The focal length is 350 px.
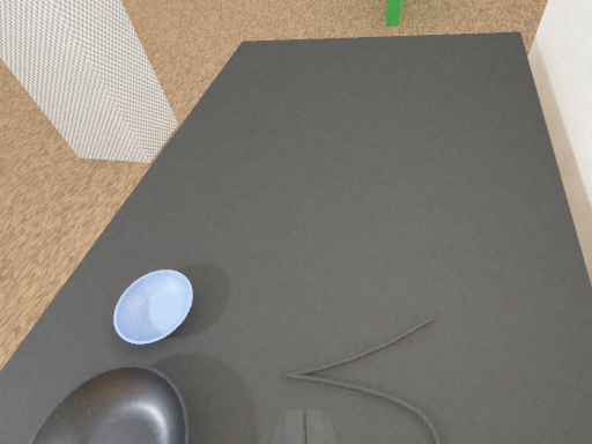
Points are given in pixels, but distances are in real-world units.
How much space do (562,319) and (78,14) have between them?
6.184 feet

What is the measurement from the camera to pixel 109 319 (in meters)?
0.445

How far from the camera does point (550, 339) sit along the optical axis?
356mm

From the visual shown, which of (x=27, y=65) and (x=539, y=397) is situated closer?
(x=539, y=397)

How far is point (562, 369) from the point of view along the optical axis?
33.8 centimetres

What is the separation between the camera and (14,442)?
0.367m

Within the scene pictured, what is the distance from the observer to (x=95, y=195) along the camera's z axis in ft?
6.170

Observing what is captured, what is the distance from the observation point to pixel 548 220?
1.461 ft

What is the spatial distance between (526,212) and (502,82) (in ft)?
1.030

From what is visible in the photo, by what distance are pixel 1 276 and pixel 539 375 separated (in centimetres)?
202.0

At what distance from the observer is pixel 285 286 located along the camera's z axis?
0.439 metres

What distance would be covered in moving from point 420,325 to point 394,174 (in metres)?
0.242

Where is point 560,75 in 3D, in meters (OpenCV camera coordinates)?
(0.455, -0.252, 0.610)

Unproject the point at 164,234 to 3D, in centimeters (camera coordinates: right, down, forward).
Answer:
(-19.4, 1.8, 52.5)

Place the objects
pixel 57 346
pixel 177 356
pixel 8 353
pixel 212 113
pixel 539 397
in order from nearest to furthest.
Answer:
1. pixel 539 397
2. pixel 177 356
3. pixel 57 346
4. pixel 212 113
5. pixel 8 353

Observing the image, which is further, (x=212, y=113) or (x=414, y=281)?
(x=212, y=113)

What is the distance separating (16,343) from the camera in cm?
137.4
